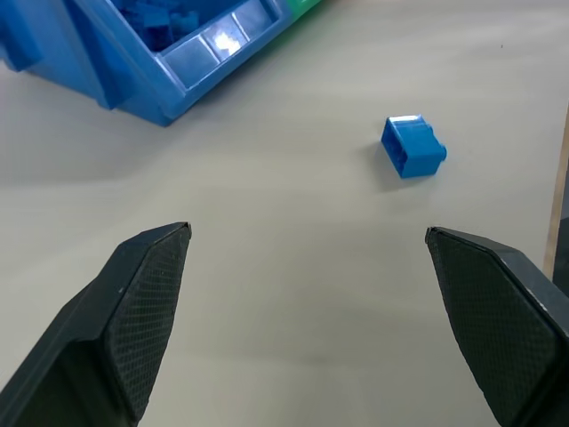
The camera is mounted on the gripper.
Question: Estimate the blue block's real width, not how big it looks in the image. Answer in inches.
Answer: 1.0

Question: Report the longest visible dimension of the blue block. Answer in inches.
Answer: 1.4

